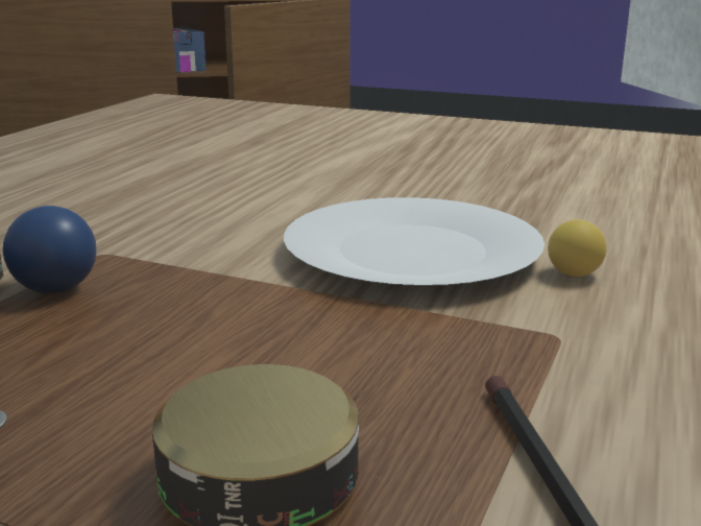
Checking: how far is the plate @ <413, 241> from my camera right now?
Approximately 62.7 cm.
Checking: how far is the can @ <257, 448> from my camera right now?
Approximately 31.7 cm.
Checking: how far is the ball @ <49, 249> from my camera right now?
Approximately 51.1 cm.
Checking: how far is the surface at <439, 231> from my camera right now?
Approximately 65.0 cm.
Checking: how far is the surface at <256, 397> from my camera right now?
Approximately 35.2 cm.
